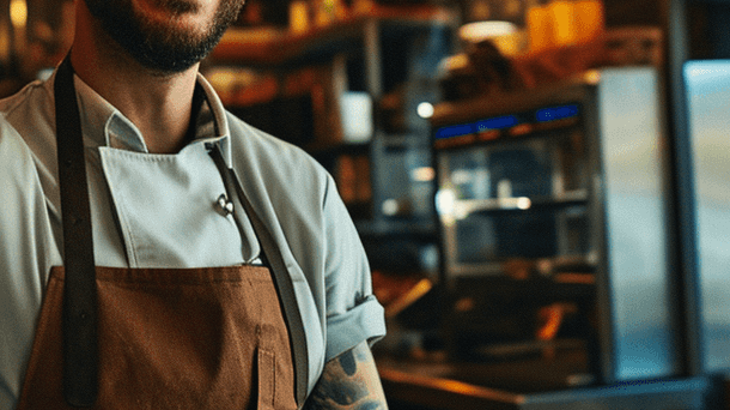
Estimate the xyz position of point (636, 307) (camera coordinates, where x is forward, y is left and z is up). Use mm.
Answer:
(3471, -694, -259)

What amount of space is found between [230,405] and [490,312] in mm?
2398

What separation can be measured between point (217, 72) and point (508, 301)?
206cm

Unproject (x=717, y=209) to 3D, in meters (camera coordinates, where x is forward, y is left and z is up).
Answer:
(3.56, -0.93, -0.01)

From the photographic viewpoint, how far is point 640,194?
3.49 m

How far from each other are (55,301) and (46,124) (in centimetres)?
25

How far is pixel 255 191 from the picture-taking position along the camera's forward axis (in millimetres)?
1709

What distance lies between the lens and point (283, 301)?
1634mm

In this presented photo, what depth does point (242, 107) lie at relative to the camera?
503 cm

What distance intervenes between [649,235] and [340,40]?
174cm

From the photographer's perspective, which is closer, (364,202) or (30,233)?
(30,233)

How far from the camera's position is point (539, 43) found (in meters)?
3.81

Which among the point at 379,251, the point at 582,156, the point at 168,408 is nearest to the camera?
the point at 168,408

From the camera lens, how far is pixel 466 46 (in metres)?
4.56

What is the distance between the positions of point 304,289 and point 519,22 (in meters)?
3.03

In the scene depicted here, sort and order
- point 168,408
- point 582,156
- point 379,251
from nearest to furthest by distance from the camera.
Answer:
1. point 168,408
2. point 582,156
3. point 379,251

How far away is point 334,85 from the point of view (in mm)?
4693

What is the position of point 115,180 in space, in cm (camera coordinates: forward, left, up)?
(160, 31, 3)

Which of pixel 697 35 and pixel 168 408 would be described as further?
pixel 697 35

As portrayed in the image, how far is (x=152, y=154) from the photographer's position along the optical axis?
1.67 meters

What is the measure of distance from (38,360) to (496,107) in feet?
7.89

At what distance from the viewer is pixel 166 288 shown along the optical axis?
5.09 ft

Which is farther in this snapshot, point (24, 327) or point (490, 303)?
point (490, 303)
